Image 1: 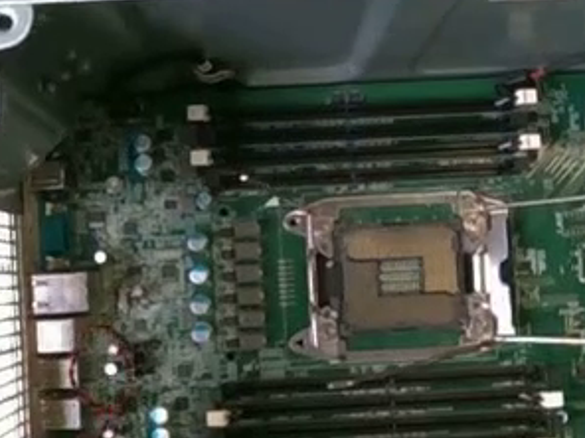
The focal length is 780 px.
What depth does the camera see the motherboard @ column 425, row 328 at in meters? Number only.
0.357
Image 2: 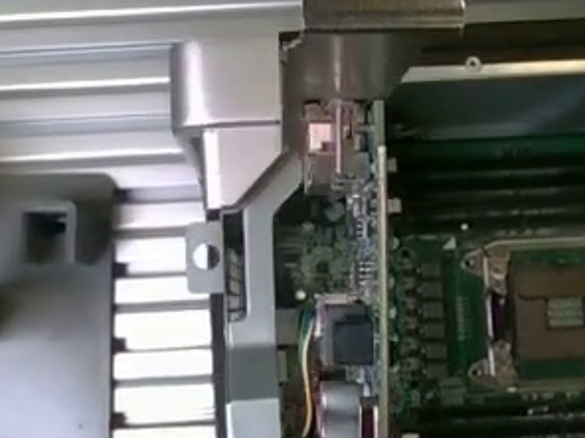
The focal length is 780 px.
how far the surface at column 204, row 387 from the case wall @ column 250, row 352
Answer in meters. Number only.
0.163
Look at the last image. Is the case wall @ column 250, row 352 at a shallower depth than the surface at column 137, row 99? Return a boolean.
True
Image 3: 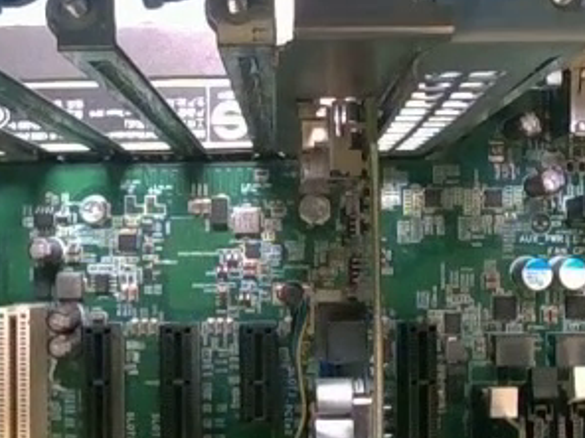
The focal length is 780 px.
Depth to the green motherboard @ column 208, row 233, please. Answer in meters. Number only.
0.207
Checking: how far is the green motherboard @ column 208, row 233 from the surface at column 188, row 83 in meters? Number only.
0.041
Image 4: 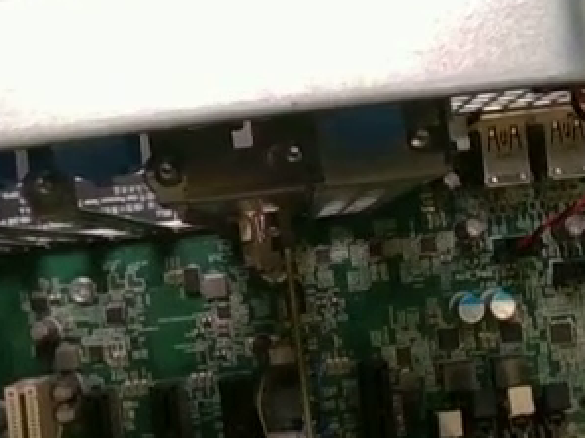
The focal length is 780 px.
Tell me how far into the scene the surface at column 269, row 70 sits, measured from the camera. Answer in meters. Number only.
0.085
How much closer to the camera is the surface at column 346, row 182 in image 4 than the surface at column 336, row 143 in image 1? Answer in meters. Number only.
0.236
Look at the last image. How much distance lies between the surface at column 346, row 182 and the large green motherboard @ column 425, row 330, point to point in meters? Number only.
0.119
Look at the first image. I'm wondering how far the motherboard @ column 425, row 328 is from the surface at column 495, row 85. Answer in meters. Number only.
0.117
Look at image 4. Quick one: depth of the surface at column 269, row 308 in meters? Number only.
0.235
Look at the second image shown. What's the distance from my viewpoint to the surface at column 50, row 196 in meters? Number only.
0.415
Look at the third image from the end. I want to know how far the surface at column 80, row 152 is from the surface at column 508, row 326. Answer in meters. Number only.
0.245
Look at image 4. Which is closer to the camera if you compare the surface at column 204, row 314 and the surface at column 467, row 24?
surface at column 467, row 24
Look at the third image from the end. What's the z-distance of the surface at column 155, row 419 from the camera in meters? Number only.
0.409
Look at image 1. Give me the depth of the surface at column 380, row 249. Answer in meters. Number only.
0.360
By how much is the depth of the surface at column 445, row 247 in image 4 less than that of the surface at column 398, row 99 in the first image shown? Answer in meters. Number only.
0.129
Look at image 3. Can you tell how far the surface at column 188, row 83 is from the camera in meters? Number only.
0.209
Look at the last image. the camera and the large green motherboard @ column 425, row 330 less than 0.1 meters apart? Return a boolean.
False
